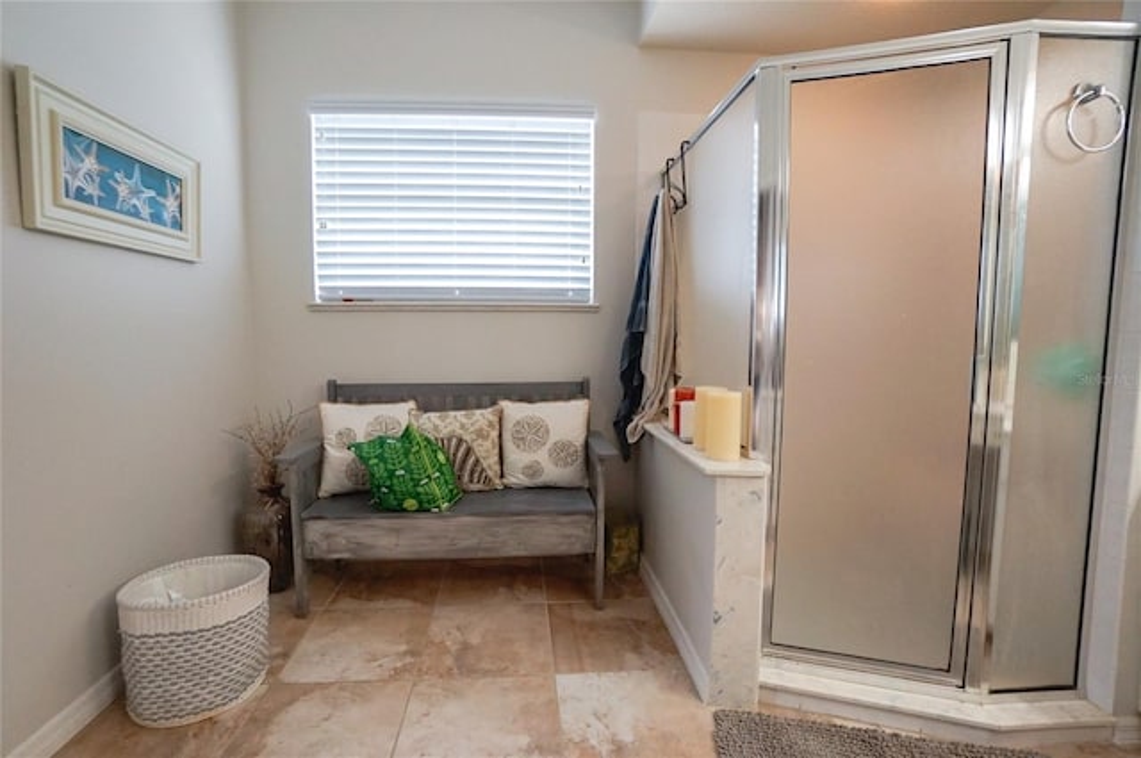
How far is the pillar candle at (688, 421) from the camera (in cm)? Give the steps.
Endpoints: (687, 400), (686, 443)
Actual span ~ 15.1 cm
Apparent span = sqrt((687 - 686)**2 + (443 - 400)**2) = 43 px
Focal length ~ 500 px
Distance = focal length * actual span / apparent span = 500 * 15.1 / 43 = 175.6 cm
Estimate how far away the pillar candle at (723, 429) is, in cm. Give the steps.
Endpoints: (724, 389), (722, 461)
Actual span ~ 21.8 cm
Apparent span = sqrt((724 - 722)**2 + (461 - 389)**2) = 72 px
Distance = focal length * actual span / apparent span = 500 * 21.8 / 72 = 151.4 cm
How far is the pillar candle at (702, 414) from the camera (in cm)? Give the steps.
Endpoints: (716, 386), (695, 448)
Actual span ~ 20.9 cm
Apparent span = sqrt((716 - 695)**2 + (448 - 386)**2) = 65 px
Distance = focal length * actual span / apparent span = 500 * 20.9 / 65 = 160.8 cm
